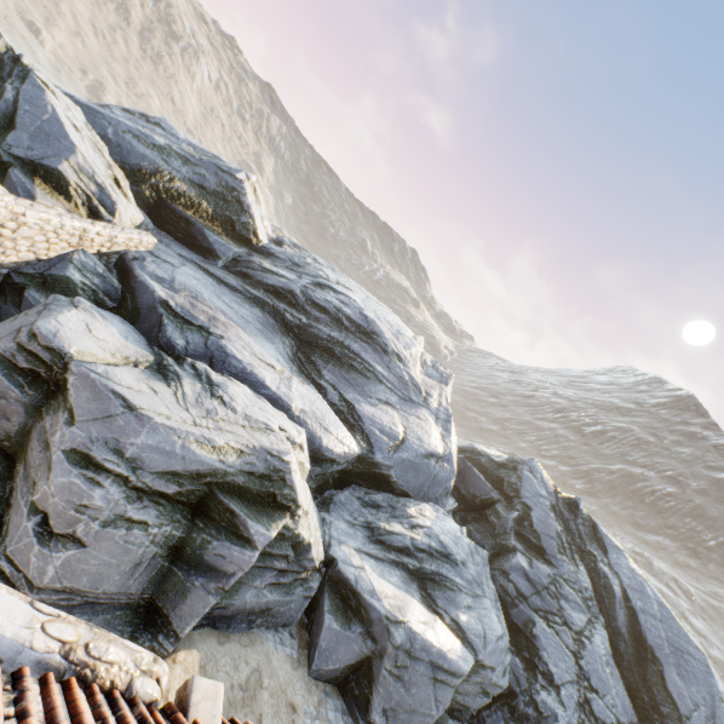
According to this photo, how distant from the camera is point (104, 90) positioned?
2819 inches

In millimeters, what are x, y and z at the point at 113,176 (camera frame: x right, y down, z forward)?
(-8161, -6121, 12795)

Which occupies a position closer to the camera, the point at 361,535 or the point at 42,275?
the point at 42,275

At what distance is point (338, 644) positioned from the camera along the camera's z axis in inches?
362

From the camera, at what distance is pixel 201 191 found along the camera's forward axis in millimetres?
16627

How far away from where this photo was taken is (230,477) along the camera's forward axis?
730 cm

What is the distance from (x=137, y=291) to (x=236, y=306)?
3.55 meters

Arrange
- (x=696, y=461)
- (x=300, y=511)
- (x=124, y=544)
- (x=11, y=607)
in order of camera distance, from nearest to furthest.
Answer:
(x=11, y=607)
(x=124, y=544)
(x=300, y=511)
(x=696, y=461)

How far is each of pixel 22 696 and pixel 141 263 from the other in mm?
11825

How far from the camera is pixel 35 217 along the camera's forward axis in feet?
28.6

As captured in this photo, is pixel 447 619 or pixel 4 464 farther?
pixel 447 619

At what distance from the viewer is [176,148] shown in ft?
51.8

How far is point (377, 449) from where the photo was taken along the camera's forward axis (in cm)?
1325

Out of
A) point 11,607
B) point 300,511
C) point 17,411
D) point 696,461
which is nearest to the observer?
point 11,607

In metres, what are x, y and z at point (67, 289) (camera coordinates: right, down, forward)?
(-7.93, -1.96, 10.58)

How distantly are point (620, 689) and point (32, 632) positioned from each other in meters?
17.7

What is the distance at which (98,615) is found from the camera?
21.0 ft

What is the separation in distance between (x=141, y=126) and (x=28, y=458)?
15486 millimetres

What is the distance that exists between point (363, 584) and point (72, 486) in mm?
7231

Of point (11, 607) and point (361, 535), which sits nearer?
point (11, 607)

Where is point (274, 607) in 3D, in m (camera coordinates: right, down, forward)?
(-2.02, 5.64, 9.10)

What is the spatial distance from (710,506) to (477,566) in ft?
274

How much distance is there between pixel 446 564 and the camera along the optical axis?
12.5 m
